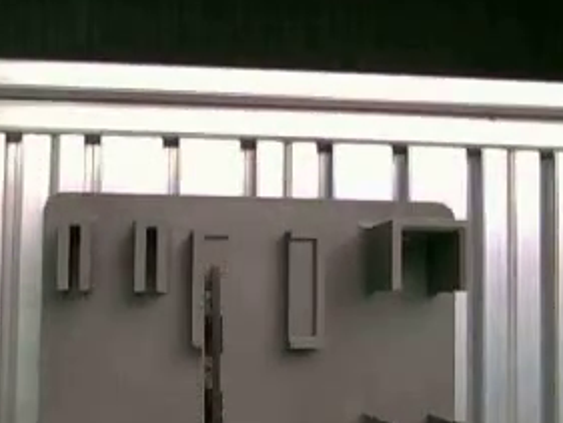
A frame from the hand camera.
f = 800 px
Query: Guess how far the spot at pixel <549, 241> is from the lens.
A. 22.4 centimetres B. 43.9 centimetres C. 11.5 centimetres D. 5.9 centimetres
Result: B
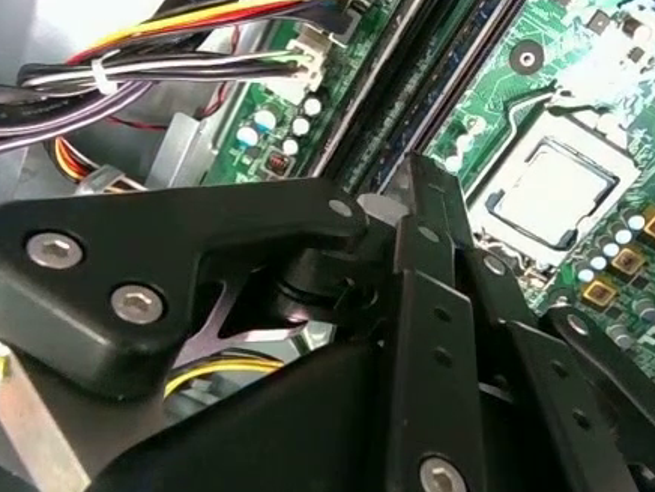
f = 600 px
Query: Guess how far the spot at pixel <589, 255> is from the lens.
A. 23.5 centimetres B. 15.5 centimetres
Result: A
